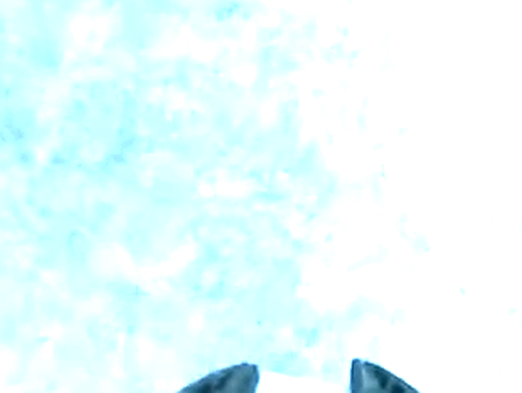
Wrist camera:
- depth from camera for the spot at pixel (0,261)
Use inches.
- About 6.0 inches.
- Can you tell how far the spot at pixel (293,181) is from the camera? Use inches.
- About 5.7 inches.
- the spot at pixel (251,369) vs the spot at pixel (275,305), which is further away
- The spot at pixel (275,305).
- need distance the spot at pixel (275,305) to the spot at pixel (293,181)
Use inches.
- About 1.0 inches.
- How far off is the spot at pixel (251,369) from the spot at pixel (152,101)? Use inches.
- About 2.2 inches.
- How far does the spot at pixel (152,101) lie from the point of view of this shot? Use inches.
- About 5.8 inches.
